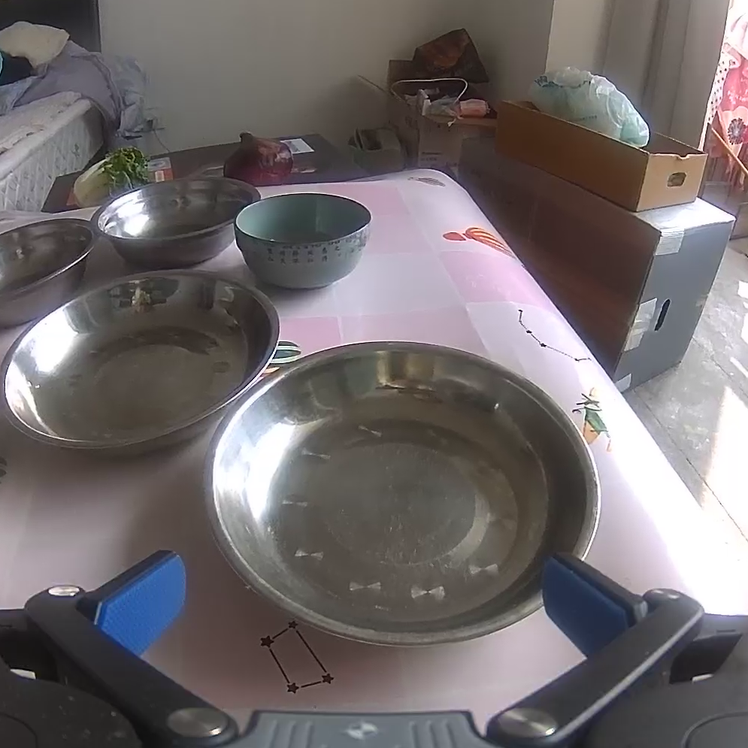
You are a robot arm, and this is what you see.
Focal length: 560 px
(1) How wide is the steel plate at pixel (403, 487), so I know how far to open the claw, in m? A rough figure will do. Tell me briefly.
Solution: The real width of the steel plate at pixel (403, 487) is roughly 0.20 m.
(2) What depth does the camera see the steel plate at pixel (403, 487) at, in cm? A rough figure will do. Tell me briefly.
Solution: The steel plate at pixel (403, 487) is at a depth of 31 cm.
